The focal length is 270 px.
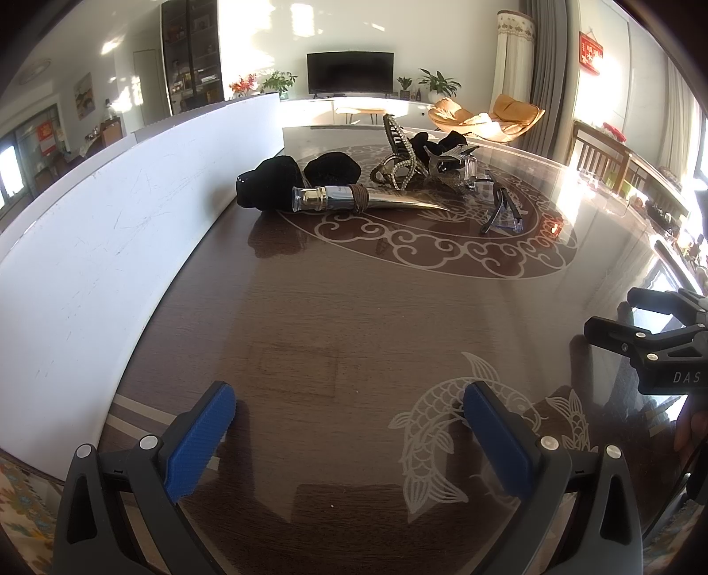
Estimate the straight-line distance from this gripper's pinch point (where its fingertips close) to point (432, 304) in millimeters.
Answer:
65

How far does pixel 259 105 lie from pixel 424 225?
0.860ft

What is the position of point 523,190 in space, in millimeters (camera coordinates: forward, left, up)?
(291, -242, 159)

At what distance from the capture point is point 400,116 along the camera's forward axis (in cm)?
222.1

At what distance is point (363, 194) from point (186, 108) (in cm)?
372.7

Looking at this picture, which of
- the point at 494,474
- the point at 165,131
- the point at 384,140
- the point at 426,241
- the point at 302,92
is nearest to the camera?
the point at 494,474

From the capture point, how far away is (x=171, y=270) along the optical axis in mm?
167

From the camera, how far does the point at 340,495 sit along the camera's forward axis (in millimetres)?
87

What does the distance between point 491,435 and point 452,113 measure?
8.038 ft

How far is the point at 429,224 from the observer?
21.2 cm

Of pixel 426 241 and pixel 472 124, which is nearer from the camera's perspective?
pixel 426 241

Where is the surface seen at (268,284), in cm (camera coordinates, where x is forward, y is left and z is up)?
(16.5, 4.9, 1.4)

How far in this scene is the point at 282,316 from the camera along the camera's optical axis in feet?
0.48

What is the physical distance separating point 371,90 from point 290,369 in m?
3.07

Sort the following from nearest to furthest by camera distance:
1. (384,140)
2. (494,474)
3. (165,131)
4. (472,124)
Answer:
(494,474), (165,131), (384,140), (472,124)

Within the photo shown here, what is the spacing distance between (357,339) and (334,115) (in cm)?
290.7

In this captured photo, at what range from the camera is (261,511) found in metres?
0.08

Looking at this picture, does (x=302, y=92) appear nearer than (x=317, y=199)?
No

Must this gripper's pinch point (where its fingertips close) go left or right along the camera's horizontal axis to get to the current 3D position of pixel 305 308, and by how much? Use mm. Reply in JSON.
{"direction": "left", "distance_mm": 23}

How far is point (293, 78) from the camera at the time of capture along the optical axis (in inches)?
83.67

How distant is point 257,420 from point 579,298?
23.3 cm

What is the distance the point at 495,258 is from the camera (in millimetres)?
183

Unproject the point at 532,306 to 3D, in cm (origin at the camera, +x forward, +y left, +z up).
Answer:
(15.0, -12.3, 0.0)

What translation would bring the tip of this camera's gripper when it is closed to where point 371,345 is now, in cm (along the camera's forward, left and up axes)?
(0.4, -1.3, 1.5)

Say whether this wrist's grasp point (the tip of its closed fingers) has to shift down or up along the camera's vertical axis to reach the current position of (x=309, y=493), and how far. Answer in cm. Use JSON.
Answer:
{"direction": "down", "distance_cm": 3.8}

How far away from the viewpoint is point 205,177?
0.631ft

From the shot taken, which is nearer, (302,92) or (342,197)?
(342,197)
